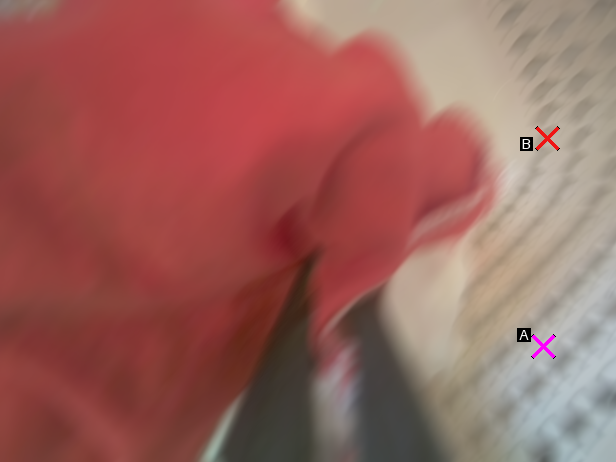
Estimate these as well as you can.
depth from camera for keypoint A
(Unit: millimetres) 111 mm.
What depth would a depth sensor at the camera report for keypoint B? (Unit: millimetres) 121 mm.
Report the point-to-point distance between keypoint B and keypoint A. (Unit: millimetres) 86 mm.
